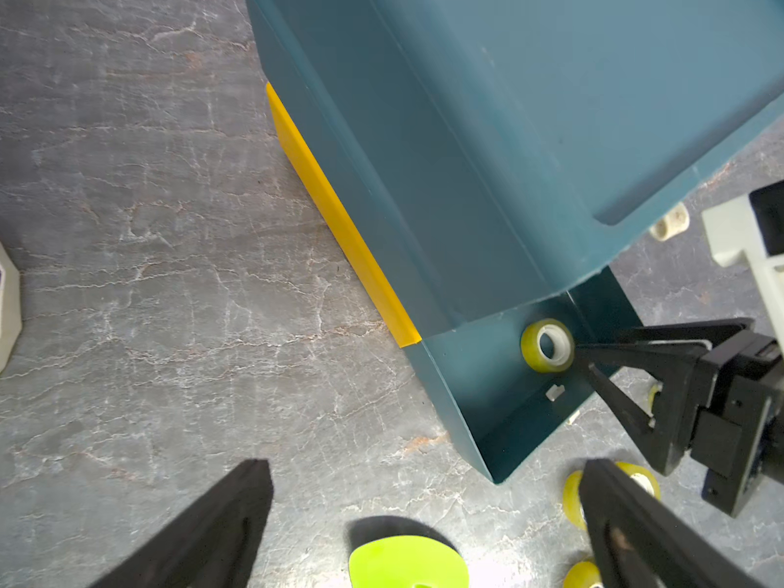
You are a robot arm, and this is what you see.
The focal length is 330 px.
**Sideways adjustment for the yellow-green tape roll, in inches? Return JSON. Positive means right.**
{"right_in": 4.8}

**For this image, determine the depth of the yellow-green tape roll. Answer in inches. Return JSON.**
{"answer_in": 12.3}

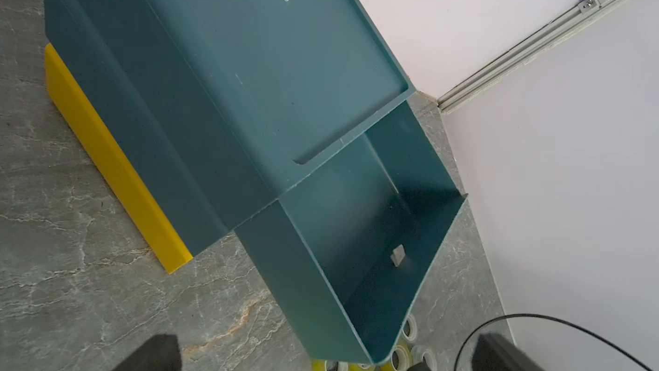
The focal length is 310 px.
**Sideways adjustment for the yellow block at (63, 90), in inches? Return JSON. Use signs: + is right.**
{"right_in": -8.6}

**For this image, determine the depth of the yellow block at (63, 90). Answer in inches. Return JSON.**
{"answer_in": 10.5}

